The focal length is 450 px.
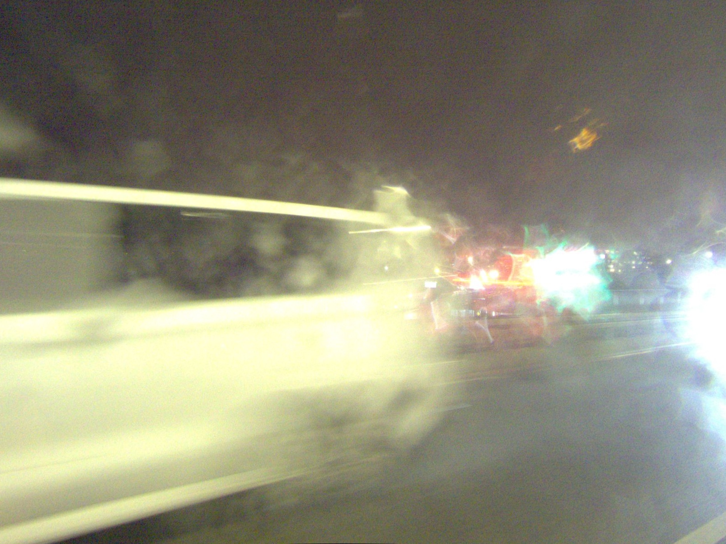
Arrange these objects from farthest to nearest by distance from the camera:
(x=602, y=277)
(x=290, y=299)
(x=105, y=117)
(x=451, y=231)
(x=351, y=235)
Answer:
(x=602, y=277)
(x=451, y=231)
(x=351, y=235)
(x=290, y=299)
(x=105, y=117)

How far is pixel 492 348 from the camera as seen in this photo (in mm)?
8467

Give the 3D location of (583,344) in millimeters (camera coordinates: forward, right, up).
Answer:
(9743, 4711, -1486)

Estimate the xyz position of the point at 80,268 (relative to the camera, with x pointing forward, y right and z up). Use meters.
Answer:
(2.35, -1.53, 0.02)

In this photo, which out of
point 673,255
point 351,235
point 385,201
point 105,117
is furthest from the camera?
point 673,255

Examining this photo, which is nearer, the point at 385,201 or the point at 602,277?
the point at 385,201

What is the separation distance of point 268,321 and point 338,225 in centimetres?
79

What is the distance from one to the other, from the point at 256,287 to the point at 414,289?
1.20 metres

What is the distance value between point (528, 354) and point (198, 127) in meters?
7.46

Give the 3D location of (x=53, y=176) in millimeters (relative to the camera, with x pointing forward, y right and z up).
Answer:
(2153, -1530, 453)

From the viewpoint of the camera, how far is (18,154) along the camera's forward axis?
2.15m

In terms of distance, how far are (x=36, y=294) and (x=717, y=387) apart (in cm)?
799

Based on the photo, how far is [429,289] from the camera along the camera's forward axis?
3359 mm

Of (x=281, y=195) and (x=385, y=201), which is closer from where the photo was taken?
(x=281, y=195)

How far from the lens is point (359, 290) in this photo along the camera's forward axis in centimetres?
302

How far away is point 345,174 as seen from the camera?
291 cm

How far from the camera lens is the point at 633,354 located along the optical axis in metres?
9.23

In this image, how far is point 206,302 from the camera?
2392mm

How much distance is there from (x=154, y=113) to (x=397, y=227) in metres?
1.76

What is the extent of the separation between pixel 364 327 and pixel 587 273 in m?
30.6

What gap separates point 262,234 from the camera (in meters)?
2.63

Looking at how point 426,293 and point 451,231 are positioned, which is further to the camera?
point 451,231

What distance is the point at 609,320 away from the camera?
10.6 m
